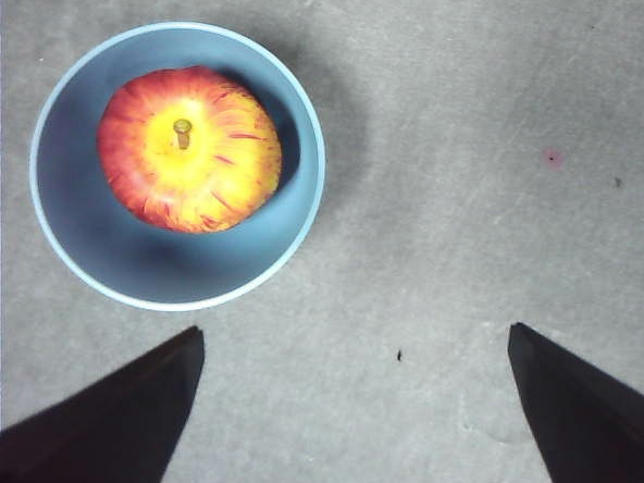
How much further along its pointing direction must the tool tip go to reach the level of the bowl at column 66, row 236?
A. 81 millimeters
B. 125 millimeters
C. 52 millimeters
A
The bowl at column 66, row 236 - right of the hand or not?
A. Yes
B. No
B
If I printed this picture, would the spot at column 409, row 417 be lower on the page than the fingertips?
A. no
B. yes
B
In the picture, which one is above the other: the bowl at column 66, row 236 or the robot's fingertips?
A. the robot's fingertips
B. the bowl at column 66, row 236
B
